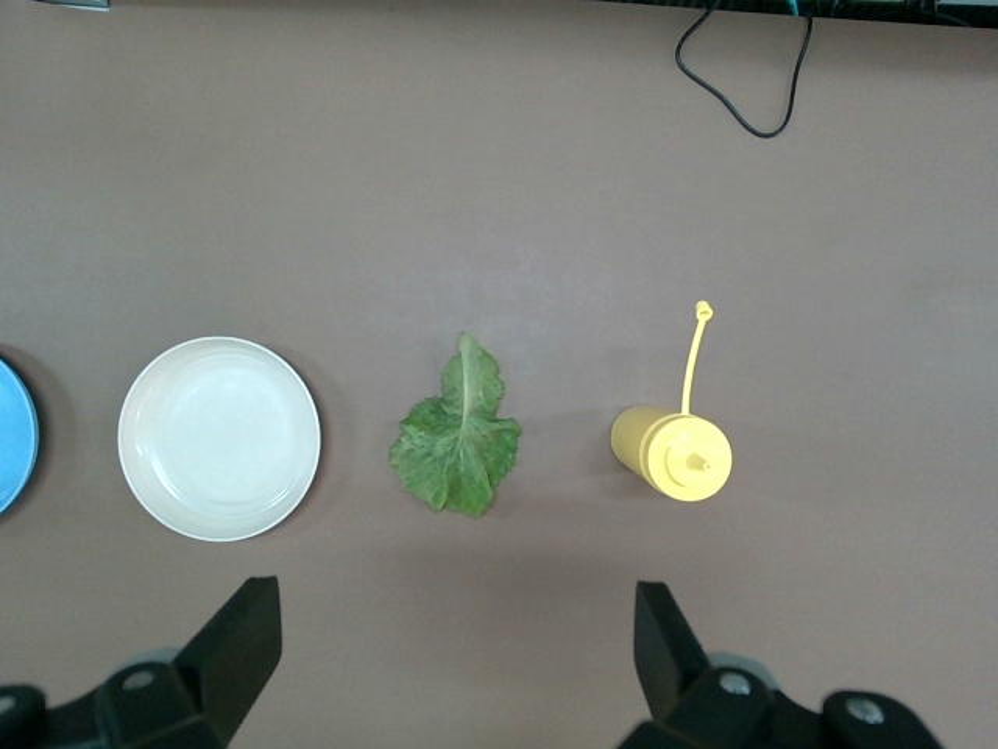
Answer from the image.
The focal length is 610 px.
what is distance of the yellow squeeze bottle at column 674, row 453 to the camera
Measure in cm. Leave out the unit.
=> 42.8
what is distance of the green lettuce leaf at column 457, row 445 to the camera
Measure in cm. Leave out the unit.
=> 58.0
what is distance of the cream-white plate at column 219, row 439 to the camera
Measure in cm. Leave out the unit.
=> 59.5
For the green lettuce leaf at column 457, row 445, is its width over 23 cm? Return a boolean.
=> False
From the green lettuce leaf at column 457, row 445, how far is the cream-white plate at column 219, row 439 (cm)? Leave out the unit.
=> 23.9
